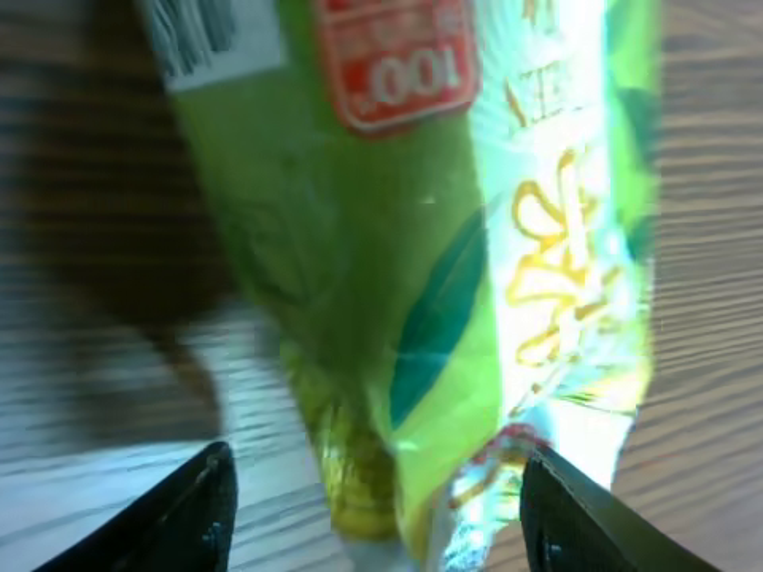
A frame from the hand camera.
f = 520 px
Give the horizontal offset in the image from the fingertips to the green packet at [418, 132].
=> To line the gripper up with the green packet at [418, 132], it needs to move 0.5 centimetres right.
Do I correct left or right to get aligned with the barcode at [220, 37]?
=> Relative to my fingers, the barcode at [220, 37] is on my left.
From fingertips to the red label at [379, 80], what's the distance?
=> The red label at [379, 80] is located 6.9 centimetres from the end effector's fingertips.
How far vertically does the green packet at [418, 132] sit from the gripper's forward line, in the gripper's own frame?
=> Aligning the fingers with the green packet at [418, 132], as seen in the wrist camera, takes a vertical move of 6.3 centimetres up.
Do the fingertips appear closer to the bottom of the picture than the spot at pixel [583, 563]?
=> No.
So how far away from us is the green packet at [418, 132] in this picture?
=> From the viewpoint of this photo, the green packet at [418, 132] is 5.7 centimetres away.
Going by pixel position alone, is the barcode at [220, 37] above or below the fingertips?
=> In the picture, the barcode at [220, 37] is above the fingertips.
